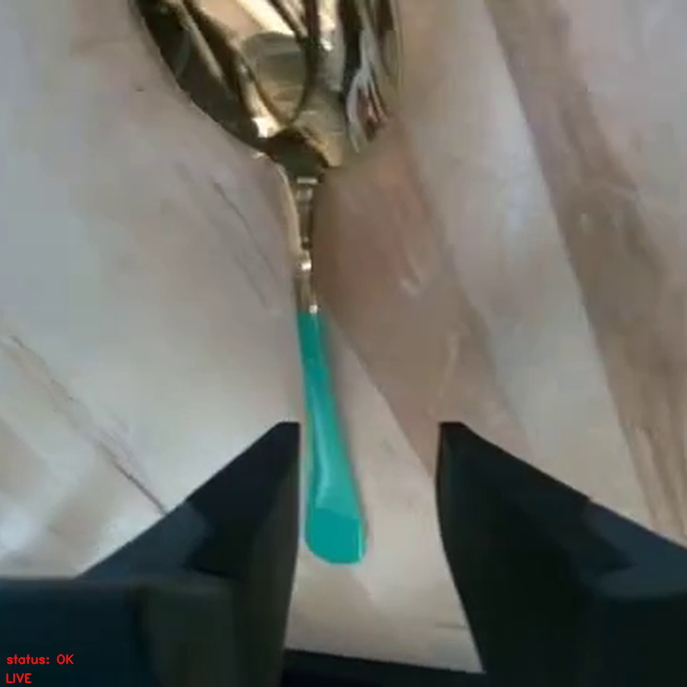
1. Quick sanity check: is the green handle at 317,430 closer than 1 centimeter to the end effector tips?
no
